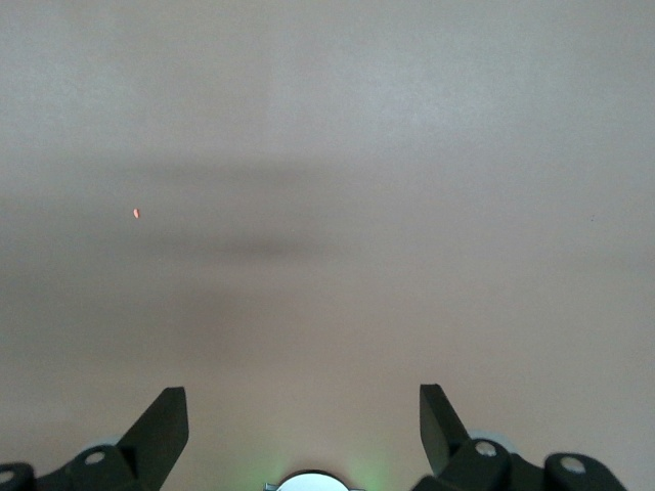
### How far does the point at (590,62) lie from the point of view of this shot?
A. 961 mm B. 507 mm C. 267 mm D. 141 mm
B. 507 mm

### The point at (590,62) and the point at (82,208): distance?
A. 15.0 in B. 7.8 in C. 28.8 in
C. 28.8 in

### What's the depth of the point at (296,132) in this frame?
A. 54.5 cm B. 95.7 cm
A. 54.5 cm

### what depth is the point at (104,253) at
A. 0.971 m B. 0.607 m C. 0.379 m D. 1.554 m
B. 0.607 m

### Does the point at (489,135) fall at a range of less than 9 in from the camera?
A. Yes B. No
B. No

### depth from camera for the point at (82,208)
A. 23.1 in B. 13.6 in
A. 23.1 in

